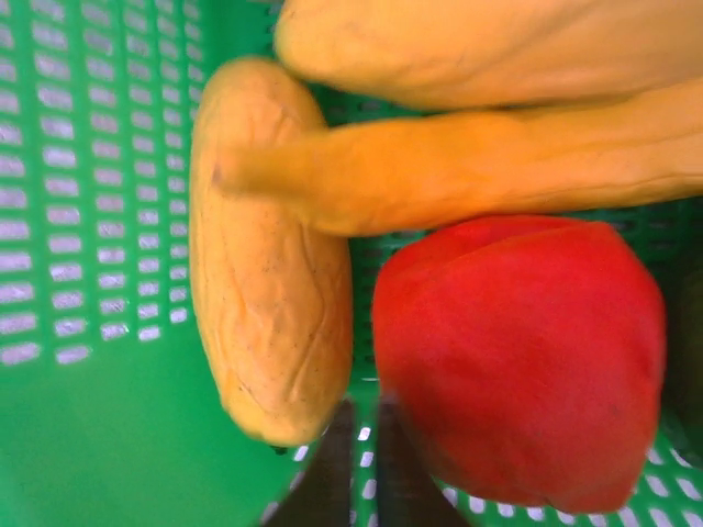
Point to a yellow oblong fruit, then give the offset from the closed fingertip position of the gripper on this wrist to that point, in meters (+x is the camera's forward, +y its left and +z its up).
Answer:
[269,264], offset (0.022, 0.025, 0.035)

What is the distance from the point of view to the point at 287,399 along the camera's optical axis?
0.391ft

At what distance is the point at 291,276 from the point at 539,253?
6.4 centimetres

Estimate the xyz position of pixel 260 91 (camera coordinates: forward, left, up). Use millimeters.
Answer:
(125, 28, 50)

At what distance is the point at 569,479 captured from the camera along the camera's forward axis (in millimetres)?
92

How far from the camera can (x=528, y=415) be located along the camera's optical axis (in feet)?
0.307

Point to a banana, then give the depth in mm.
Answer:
[461, 176], 111 mm

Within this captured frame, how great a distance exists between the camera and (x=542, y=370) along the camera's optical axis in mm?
95

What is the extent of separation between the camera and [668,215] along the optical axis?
135 millimetres

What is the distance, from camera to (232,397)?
12.1 cm

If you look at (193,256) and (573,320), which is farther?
(193,256)

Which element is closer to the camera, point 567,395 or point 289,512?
point 289,512

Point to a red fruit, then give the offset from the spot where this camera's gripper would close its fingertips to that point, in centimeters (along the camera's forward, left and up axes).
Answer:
[516, 351], offset (0.1, -3.4, 1.5)

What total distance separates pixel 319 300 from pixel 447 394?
46 mm

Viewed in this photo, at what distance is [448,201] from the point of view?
0.366 feet

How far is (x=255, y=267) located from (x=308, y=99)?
55mm

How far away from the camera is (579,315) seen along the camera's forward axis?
3.81 inches

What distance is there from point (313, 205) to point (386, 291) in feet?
0.095

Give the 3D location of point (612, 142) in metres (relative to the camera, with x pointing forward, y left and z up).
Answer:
(0.107, -0.065, 0.031)
